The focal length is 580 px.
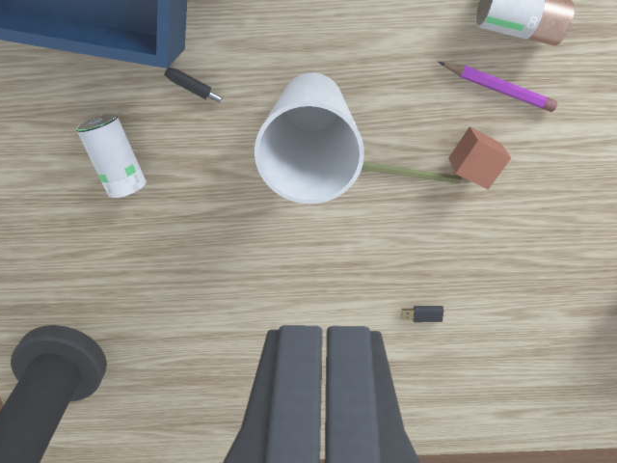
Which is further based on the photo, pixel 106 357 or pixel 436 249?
pixel 106 357

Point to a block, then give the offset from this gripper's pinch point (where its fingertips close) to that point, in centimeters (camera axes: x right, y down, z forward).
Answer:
[479, 158], offset (13.5, -8.1, 35.6)

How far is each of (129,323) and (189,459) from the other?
0.208 m

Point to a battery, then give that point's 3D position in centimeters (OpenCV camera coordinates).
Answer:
(527,18), at (15.6, -15.1, 40.8)

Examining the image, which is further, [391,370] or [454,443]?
[454,443]

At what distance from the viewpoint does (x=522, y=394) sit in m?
0.635

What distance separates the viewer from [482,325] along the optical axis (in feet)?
1.929

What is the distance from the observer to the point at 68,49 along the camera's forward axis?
1.324ft

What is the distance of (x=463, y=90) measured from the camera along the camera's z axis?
46.8cm

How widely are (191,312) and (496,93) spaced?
35.2 centimetres

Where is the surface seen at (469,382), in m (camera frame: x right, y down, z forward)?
(0.176, 0.164, 0.627)

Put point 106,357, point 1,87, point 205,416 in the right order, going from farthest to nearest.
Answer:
1. point 205,416
2. point 106,357
3. point 1,87

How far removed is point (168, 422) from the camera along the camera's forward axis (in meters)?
0.667

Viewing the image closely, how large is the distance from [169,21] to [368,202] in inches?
8.88

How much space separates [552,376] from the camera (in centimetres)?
62.1

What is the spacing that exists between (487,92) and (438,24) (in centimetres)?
6.9

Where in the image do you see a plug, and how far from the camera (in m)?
(191, 84), 0.462 m

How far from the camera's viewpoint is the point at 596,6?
43.3cm

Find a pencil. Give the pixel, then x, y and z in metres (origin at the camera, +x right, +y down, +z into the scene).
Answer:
[414,173], at (0.091, -0.050, 0.498)

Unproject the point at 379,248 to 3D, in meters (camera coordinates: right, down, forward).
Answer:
(0.067, 0.016, 0.545)

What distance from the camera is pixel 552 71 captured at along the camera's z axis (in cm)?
45.9

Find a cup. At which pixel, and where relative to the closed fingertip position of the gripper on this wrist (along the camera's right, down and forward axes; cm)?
(309, 142), offset (-0.2, -9.4, 36.1)
